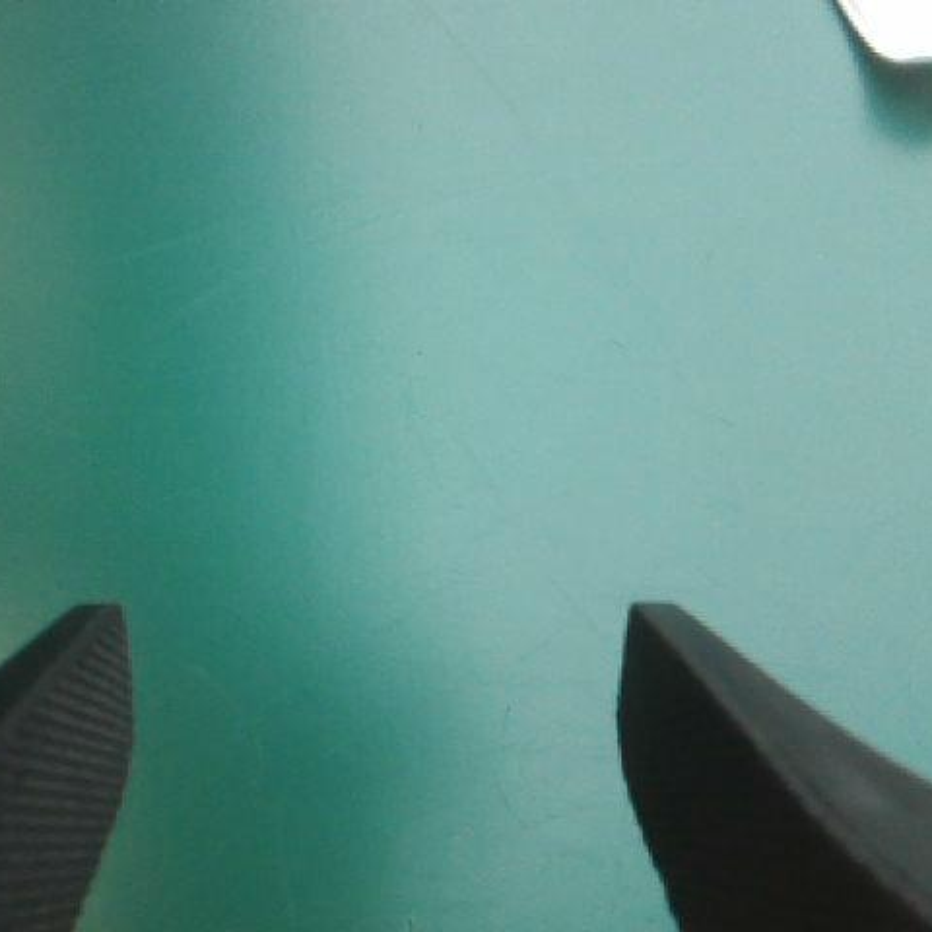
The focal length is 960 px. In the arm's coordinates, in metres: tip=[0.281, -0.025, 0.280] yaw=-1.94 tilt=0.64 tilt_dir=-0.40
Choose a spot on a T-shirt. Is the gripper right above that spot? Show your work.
T-shirt: at (925, 47)
Spot straight below the gripper: (364, 682)
Offset right in the image ≈ 0.226 m
Offset up in the image ≈ 0.239 m
Image right, in the arm's axes = (cos(yaw), sin(yaw)) = (cos(-1.94), sin(-1.94)) = (-0.361, -0.933)
Image up, in the arm's axes = (-sin(yaw), cos(yaw)) = (0.933, -0.361)
Move = offset right · image right + offset up · image up = 0.226 · (-0.361, -0.933) + 0.239 · (0.933, -0.361) = (0.141, -0.297) m
Target = tip + move = (0.281, -0.025) + (0.141, -0.297) = (0.422, -0.322) m
Distance to move = √(0.141² + (-0.297)²) = 0.329 m
Lined up (within 0.02 m)? 0.329 ≥ 0.02, so no
